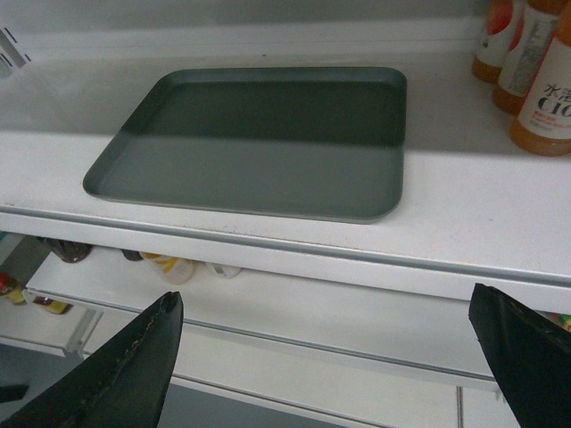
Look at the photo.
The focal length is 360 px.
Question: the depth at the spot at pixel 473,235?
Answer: 307 millimetres or so.

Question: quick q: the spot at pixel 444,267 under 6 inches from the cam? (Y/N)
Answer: N

